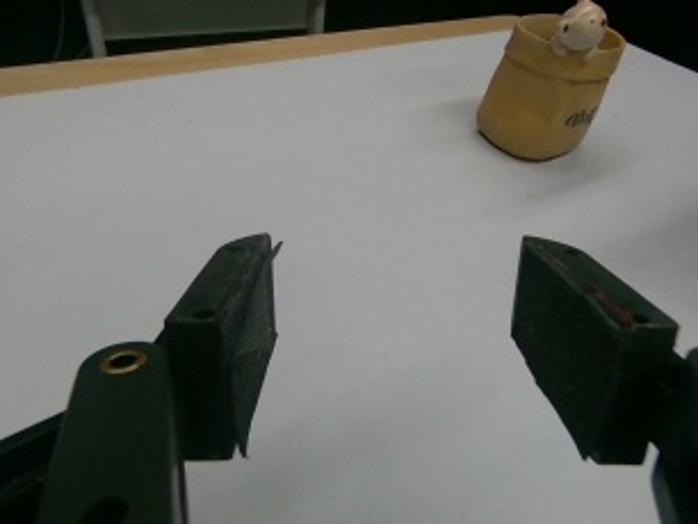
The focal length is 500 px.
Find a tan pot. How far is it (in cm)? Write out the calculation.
Pixel: (546, 87)
Endpoints: (500, 65), (596, 107)
Size in pixels = √((596 − 500)² + (107 − 65)²) = 105 px
Real size ≈ 7.0 cm
Depth = focal length × real size ÷ size in pixels = 500 × 7.0 ÷ 105 = 33.3 cm
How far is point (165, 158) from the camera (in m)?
0.30
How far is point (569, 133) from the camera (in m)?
0.34
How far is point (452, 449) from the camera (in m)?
0.18
